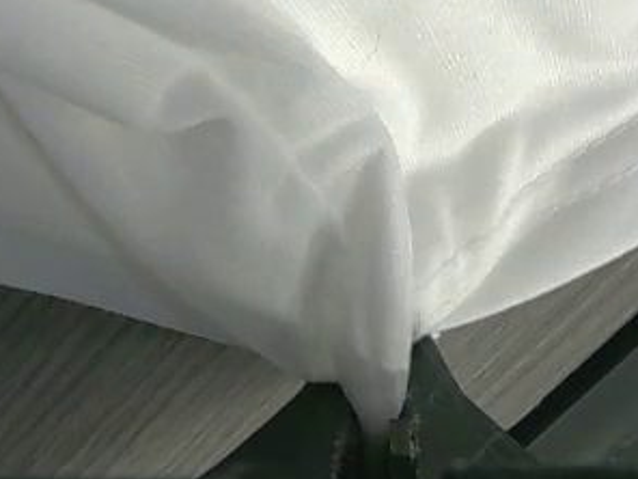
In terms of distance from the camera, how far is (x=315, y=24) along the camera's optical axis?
0.310ft

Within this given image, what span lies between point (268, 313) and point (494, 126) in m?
0.04

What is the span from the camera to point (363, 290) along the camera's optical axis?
0.352ft

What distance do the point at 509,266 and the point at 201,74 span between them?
0.06 m

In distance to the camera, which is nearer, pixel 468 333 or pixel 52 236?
pixel 52 236

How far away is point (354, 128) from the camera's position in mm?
100

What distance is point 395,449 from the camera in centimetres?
8.9

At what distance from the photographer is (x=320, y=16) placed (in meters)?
0.09

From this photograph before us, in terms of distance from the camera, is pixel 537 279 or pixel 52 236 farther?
pixel 537 279

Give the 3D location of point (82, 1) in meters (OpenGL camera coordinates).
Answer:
(-0.022, 0.022, -0.081)

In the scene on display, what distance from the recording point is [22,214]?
0.314ft

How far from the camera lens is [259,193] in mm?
95

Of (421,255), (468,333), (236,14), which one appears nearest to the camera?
(236,14)

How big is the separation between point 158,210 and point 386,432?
0.04 meters

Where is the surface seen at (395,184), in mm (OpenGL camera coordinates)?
(10, 7, -105)

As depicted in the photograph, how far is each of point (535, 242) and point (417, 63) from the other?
0.04 meters

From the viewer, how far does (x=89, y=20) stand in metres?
0.08

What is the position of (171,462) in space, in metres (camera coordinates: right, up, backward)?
(-0.026, -0.039, -0.152)

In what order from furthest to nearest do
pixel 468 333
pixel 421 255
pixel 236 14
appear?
1. pixel 468 333
2. pixel 421 255
3. pixel 236 14

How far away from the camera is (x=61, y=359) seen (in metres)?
0.12

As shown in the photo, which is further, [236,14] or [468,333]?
[468,333]

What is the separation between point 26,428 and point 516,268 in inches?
3.01
